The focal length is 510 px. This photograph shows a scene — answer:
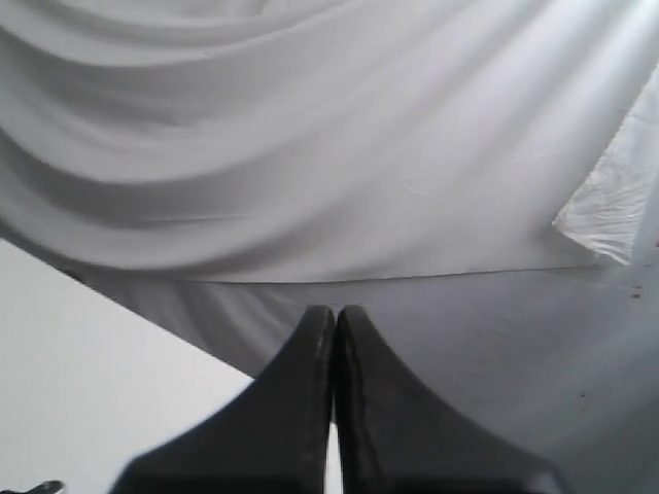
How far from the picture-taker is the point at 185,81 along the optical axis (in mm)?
1277

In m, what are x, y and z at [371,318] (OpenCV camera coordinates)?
(0.109, 0.238, 1.299)

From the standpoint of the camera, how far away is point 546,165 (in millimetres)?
1022

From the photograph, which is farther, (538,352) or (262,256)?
(262,256)

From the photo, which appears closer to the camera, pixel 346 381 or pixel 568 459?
pixel 346 381

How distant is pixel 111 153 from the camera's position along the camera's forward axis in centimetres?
146.7

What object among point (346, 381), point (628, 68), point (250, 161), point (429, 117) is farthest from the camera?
point (250, 161)

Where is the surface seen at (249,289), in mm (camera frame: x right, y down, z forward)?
(-224, 182, 1442)

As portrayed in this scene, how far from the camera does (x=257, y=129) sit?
1.261 m

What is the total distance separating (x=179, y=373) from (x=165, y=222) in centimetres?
75.2

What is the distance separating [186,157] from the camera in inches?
53.45

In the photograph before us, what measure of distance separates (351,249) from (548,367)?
20.41 inches

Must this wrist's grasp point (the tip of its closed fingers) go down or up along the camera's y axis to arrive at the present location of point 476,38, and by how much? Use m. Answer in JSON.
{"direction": "up", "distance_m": 0.402}

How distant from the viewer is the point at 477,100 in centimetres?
103.9

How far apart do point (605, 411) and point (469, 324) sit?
33.2 cm

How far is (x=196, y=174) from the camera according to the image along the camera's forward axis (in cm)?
135.6

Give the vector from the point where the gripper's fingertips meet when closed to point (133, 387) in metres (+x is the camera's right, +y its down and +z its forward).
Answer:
(-0.293, 0.208, 0.644)

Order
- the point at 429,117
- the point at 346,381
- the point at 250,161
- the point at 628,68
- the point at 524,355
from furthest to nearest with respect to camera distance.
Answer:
the point at 250,161 > the point at 524,355 > the point at 429,117 > the point at 628,68 > the point at 346,381

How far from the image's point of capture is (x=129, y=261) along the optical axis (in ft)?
5.106

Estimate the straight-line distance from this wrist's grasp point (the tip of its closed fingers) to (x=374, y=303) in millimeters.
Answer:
1181

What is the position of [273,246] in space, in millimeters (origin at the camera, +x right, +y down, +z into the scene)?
(-147, 55, 1345)

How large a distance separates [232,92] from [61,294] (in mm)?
603

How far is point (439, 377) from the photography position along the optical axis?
126.4cm

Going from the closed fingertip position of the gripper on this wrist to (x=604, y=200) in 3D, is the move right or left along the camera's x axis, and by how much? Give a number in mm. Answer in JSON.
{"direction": "right", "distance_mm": 520}

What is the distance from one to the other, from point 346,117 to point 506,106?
0.345m

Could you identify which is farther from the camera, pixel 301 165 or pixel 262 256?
pixel 262 256

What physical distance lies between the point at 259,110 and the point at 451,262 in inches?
23.12
